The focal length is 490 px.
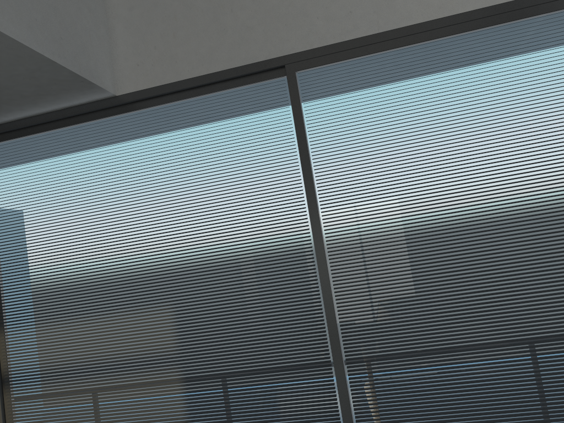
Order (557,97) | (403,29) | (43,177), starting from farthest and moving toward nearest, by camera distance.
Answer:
(43,177) → (403,29) → (557,97)

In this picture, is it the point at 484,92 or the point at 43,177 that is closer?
the point at 484,92

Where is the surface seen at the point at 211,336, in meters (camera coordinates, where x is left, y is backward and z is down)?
(0.37, -2.58, 0.66)

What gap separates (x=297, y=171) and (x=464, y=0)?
1.17m

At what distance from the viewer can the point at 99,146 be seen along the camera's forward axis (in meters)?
2.79

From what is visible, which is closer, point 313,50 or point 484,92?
point 484,92

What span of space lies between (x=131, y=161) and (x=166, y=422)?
55.8 inches

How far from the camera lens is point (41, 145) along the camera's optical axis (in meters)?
2.87

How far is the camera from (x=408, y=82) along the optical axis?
2.43 m

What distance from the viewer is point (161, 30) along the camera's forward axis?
2.73 metres

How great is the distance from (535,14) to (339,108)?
1.02 metres

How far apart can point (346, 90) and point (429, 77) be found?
16.1 inches

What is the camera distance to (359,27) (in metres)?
2.50

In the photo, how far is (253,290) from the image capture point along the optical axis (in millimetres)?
2552

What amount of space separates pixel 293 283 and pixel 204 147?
0.88 meters

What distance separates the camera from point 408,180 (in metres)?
2.40

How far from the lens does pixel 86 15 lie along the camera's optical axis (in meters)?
2.59

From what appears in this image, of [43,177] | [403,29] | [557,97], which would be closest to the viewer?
[557,97]

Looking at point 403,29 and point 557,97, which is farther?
point 403,29

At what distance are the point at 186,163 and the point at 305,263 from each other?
33.5 inches

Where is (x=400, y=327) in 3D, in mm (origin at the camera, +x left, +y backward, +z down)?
(-572, -2365, 564)

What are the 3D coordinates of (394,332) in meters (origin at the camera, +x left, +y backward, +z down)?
(-0.55, -2.37, 0.59)

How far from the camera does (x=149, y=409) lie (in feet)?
8.55
